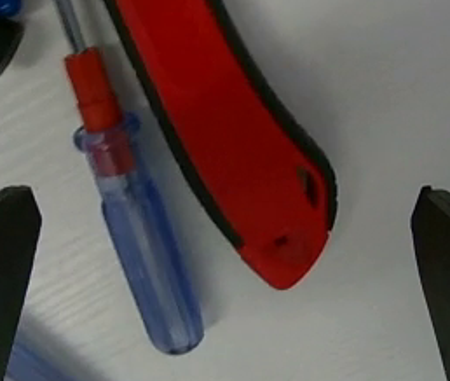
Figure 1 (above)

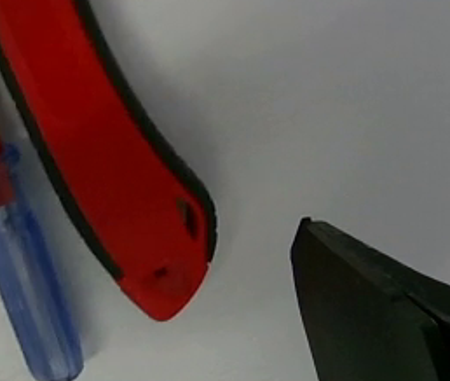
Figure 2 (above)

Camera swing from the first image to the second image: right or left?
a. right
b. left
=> a
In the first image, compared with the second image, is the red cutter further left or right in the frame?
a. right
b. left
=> a
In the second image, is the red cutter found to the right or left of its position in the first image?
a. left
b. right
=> a
